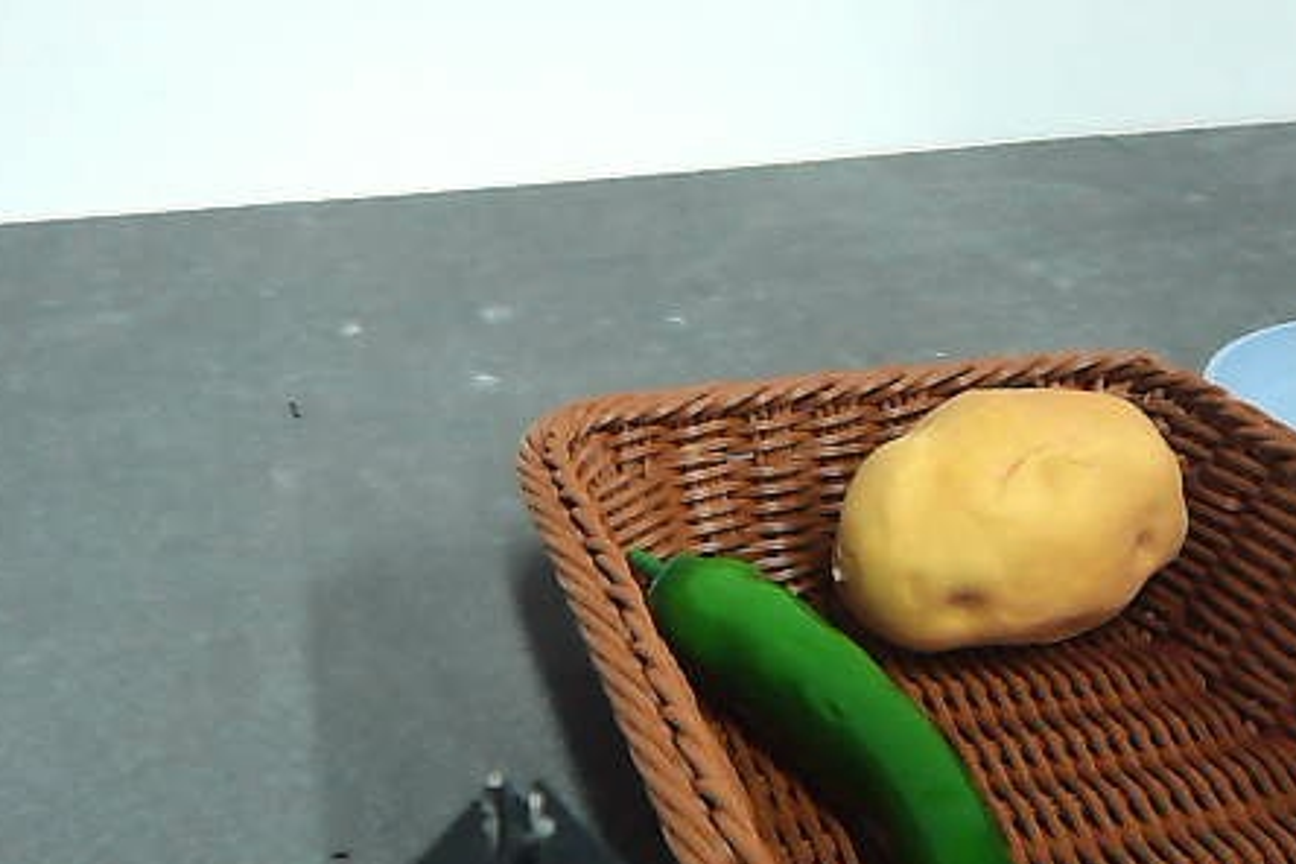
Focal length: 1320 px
Find the true width of the potato near (1014, 521). Report lengths in centimetres. No need to be exact. Just the number.
8

